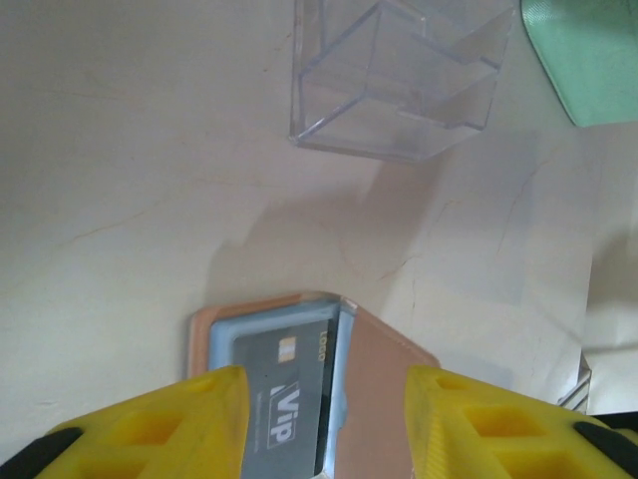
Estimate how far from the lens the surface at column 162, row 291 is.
15.6 centimeters, roughly.
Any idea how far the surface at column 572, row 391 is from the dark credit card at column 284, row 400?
approx 58.1 centimeters
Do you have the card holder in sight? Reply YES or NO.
YES
